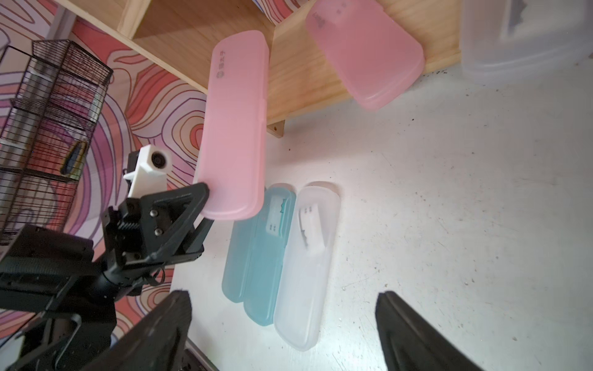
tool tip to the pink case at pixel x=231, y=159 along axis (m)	0.156
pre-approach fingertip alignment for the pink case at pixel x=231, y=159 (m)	left: 0.063 / up: 0.009
